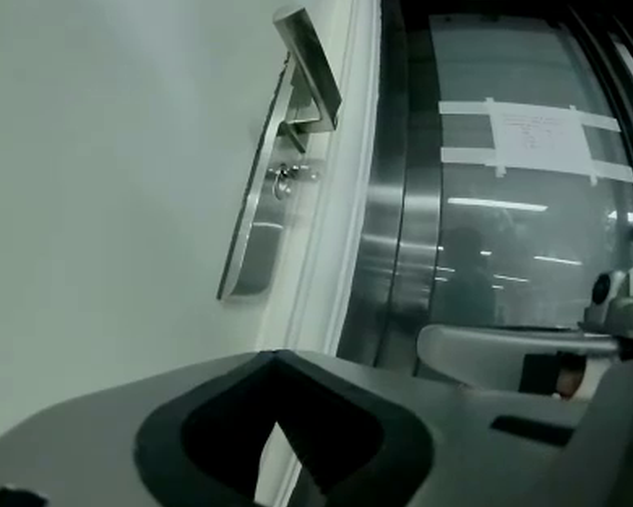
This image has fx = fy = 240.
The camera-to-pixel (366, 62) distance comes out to 0.39 m.
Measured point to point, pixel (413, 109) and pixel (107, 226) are 0.86 m apart.
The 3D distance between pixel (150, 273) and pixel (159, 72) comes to 0.13 m.
